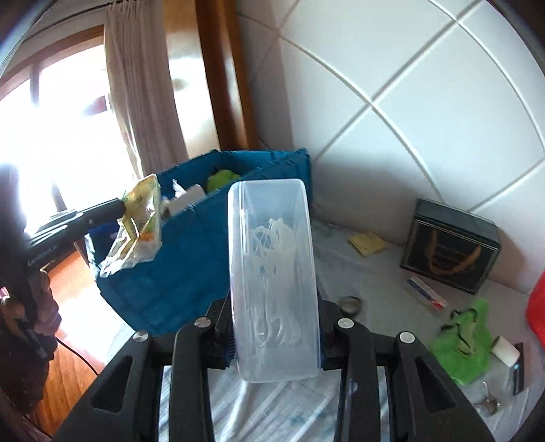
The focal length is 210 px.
Question: Of the two, the crate at pixel [191, 272] and the tape roll at pixel [351, 304], which one is farther back? Use a full sentence.
Answer: Comparing the tape roll at pixel [351, 304] and the crate at pixel [191, 272], the more distant object is the tape roll.

Question: the black gift box at pixel [450, 245] further from lens than pixel [280, 130]
True or false?
Answer: False.

Question: Please tell me the depth of the toothpaste box at pixel [426, 294] as seen from the camera. Use a full sentence.
Answer: From the lens, the toothpaste box at pixel [426, 294] is about 40.7 centimetres away.

Question: Pixel [393, 231]: less than 130 centimetres from camera? True or false?
Answer: True.

Question: Which is the closer of the two, pixel [144, 106] or pixel [416, 220]? Use a full sentence.
Answer: Of pixel [144, 106] and pixel [416, 220], the shallower in depth is pixel [416, 220].

Question: What's the depth of pixel [169, 95] in this frame? Use a full sentence.
Answer: In camera coordinates, pixel [169, 95] has a depth of 111.0 centimetres.

Question: From the camera's point of view, is pixel [175, 139] more than 70 centimetres away? True or false?
Answer: True.

Question: Not the pixel distance, the real one: how far is the tape roll at pixel [351, 304] from the crate at pixel [191, 272]? Use a full sentence.
Answer: The Euclidean distance from the tape roll at pixel [351, 304] to the crate at pixel [191, 272] measures 35.8 centimetres.

